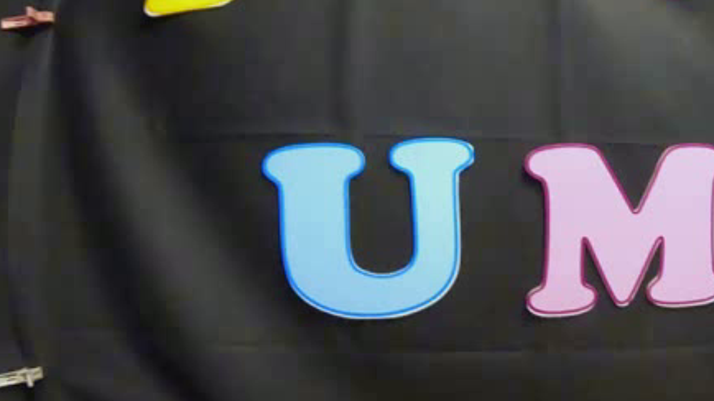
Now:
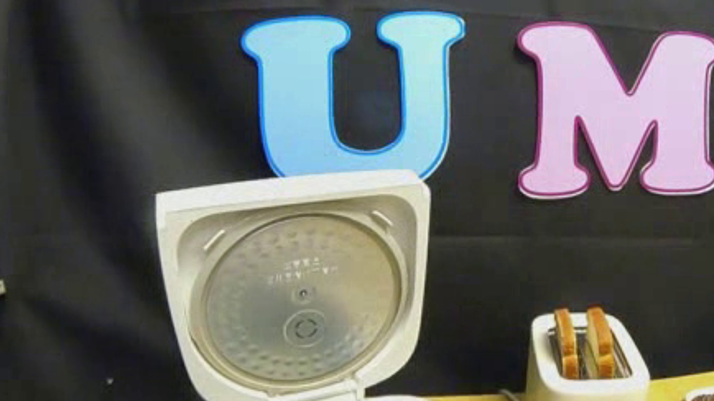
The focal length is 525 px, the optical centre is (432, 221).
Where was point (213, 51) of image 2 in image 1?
[237, 174]
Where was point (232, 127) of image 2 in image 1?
[256, 247]
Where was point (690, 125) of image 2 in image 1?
[696, 239]
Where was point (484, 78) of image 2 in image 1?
[493, 201]
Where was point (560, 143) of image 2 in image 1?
[567, 264]
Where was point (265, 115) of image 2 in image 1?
[286, 238]
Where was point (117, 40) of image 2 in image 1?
[148, 155]
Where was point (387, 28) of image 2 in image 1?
[399, 156]
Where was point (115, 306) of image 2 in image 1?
[146, 400]
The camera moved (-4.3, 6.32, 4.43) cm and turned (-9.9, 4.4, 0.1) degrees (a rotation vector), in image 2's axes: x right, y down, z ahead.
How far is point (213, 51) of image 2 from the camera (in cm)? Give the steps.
In image 1: (237, 174)
Lens distortion: too large to triangulate
Depth ≈ 68.2 cm
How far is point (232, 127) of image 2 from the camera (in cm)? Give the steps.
In image 1: (256, 247)
Lens distortion: too large to triangulate
Depth ≈ 70.9 cm
